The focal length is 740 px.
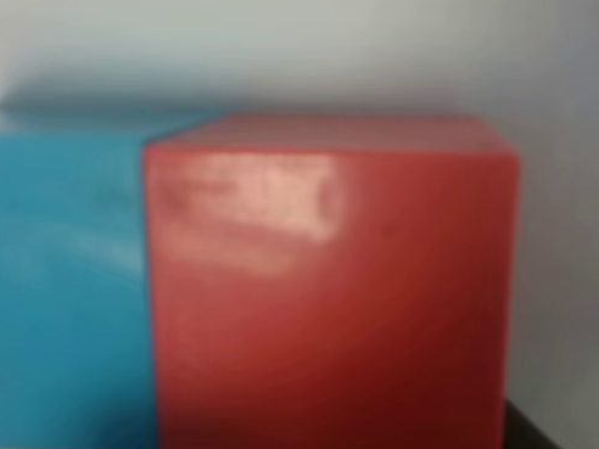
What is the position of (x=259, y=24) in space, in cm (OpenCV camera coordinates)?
(-0.7, -3.6, 13.4)

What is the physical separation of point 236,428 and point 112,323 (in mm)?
21

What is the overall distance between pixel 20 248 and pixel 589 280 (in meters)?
0.097

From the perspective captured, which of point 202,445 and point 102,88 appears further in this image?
point 102,88

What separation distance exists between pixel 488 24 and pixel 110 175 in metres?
0.073

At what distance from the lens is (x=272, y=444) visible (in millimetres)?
98

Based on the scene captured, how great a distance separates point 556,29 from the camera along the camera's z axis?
127 mm

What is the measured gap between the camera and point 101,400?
10.0 centimetres

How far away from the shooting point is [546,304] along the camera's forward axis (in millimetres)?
138

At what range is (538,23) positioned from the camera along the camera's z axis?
128 mm

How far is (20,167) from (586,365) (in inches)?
4.12

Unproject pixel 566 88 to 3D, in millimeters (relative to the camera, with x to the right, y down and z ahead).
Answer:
(46, -23, 129)

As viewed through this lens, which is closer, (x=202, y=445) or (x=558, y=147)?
(x=202, y=445)

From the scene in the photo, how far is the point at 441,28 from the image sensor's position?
130mm

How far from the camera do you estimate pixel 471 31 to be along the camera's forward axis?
0.129 meters

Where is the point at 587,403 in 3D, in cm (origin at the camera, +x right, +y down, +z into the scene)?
(5.4, 3.4, 14.1)

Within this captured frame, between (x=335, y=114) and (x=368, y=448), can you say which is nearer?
(x=368, y=448)

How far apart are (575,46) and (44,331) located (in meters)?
0.096

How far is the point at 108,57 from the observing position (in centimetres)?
13.8

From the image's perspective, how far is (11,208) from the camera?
9.5 cm

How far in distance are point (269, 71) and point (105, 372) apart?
2.48 inches
